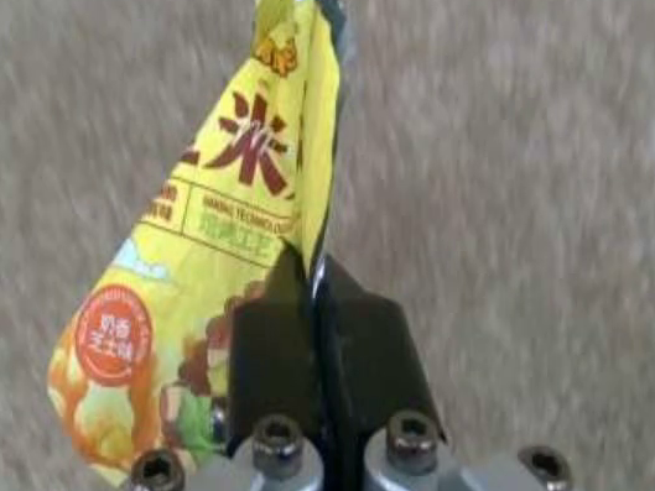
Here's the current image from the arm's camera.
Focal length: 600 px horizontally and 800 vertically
how far apart the point at (427, 236) and the point at (161, 4)
(A) 127 millimetres (B) 87 millimetres
(A)

which is deeper the point at (653, 63) or the point at (518, 433)
(A) the point at (653, 63) (B) the point at (518, 433)
(A)

i need the depth for the point at (311, 293)
(A) 125 millimetres (B) 27 millimetres (C) 58 millimetres
(A)

What's the range from the camera to the point at (427, 236)?
(A) 276 millimetres (B) 181 millimetres (C) 118 millimetres
(B)

Please determine whether the point at (573, 131) is closer to the camera than the point at (161, 4).
(A) No (B) Yes
(B)

distance camera the point at (485, 235)
(A) 178 millimetres (B) 264 millimetres
(A)

How far is the point at (485, 235) away from the point at (311, 293)?
(A) 50 millimetres (B) 72 millimetres (C) 34 millimetres
(B)

